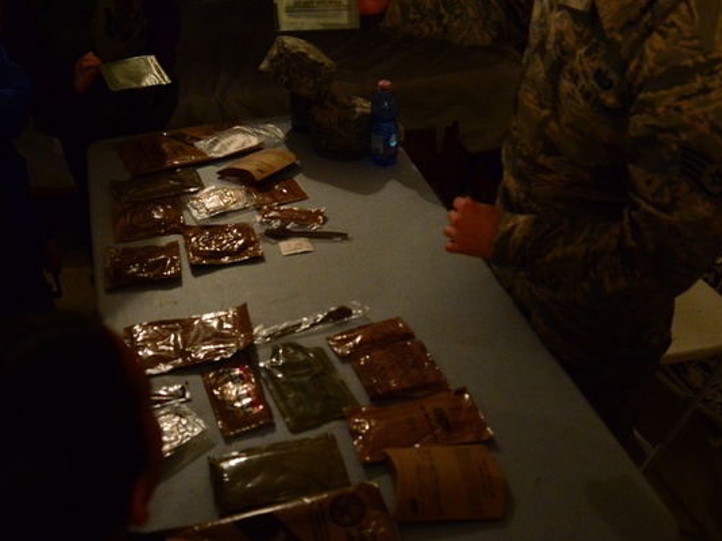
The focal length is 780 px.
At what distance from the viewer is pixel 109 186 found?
6.83 ft

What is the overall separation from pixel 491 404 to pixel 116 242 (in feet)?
3.21

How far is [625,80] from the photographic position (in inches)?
55.9

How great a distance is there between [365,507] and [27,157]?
2.64m

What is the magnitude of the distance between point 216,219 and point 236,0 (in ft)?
8.25

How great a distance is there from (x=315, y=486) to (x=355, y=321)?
0.42 meters

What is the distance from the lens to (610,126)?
1.49m

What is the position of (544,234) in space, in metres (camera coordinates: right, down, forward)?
(0.36, -0.07, 1.52)

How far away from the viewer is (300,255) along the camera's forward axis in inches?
71.8

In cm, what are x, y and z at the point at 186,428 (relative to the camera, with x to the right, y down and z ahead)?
(-31, 28, 140)

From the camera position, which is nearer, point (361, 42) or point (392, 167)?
point (392, 167)

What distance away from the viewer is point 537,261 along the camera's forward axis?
1525 mm

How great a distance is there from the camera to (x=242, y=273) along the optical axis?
177 centimetres

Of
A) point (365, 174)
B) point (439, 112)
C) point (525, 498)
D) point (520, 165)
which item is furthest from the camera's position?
point (439, 112)

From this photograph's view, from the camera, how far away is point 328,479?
1.31 metres

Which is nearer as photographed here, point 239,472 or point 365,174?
point 239,472

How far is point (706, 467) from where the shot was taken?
254 cm

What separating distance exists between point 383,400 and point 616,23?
0.82 m

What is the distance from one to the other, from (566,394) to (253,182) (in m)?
1.02

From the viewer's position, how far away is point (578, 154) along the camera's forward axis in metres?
1.58

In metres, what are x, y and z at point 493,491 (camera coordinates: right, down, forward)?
(0.21, 0.35, 1.27)

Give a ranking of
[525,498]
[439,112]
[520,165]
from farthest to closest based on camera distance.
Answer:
[439,112]
[520,165]
[525,498]

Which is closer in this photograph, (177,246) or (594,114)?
(594,114)
